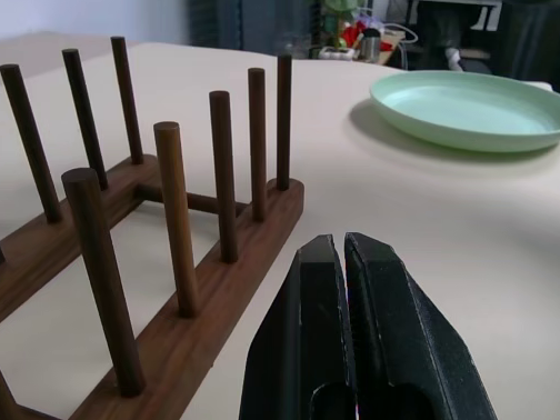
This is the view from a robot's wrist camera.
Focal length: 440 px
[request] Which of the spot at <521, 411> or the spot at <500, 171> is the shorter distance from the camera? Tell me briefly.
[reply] It's the spot at <521, 411>.
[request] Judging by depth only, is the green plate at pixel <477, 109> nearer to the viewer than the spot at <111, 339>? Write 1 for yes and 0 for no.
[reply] 0
